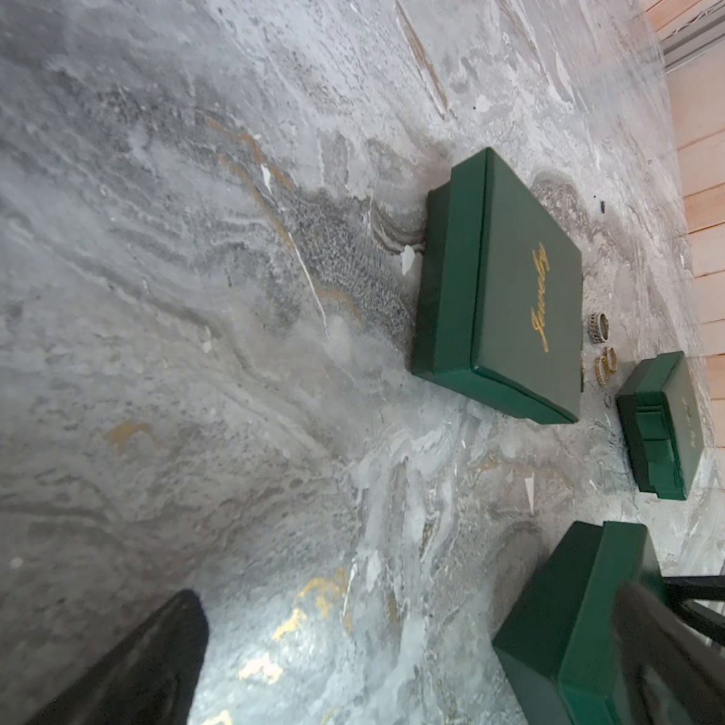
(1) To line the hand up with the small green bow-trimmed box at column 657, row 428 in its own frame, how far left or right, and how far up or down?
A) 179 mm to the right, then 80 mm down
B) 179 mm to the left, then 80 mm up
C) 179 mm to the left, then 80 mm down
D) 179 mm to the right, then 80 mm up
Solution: A) 179 mm to the right, then 80 mm down
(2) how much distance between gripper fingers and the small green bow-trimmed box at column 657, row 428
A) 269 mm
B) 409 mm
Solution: A) 269 mm
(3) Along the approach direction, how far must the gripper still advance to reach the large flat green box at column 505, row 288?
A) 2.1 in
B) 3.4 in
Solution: B) 3.4 in
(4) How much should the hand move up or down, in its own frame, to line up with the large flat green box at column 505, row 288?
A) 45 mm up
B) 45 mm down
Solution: A) 45 mm up
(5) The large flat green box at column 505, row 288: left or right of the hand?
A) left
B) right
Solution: B) right
